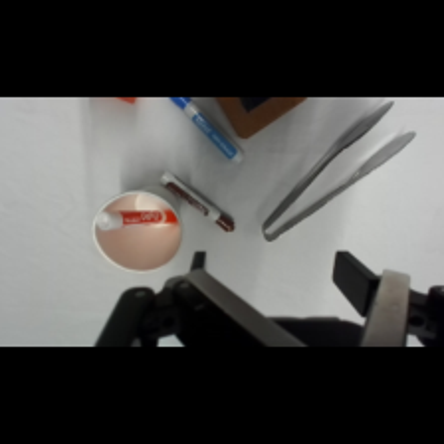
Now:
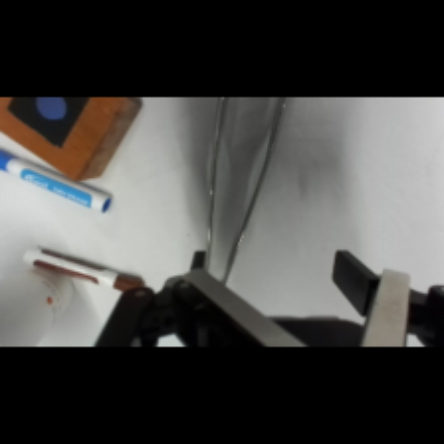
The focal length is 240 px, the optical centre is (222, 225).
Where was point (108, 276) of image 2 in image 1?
[215, 212]
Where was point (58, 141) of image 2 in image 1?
[248, 108]
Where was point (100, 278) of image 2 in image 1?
[210, 212]
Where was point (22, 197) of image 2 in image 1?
[177, 130]
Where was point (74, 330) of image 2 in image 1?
hidden
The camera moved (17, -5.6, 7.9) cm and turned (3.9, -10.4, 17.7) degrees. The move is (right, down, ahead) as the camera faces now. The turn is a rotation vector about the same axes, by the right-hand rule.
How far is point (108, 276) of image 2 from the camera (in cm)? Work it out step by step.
Match in image 1: (215, 212)
Lens distortion: small
Corrected for the turn = (215, 212) rotated by (-3.9, 10.4, -17.7) degrees = (257, 224)
Disparity in x = 257 - 108 = 149 px
Pixels from centre = 257 - 222 = 35 px
Depth = (focal length * move right - pixels from centre * move ahead) / disparity = (240 * 17 - 35 * 7.9) / 149 = (4080 - 276.5) / 149 = 3803.5 / 149 = 25.5 cm
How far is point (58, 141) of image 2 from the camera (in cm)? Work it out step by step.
Match in image 1: (248, 108)
Lens distortion: small
Corrected for the turn = (248, 108) rotated by (-3.9, 10.4, -17.7) degrees = (256, 116)
Disparity in x = 256 - 58 = 198 px
Pixels from centre = 256 - 222 = 34 px
Depth = (focal length * move right - pixels from centre * move ahead) / disparity = (240 * 17 - 34 * 7.9) / 198 = (4080 - 268.6) / 198 = 3811.4 / 198 = 19.2 cm
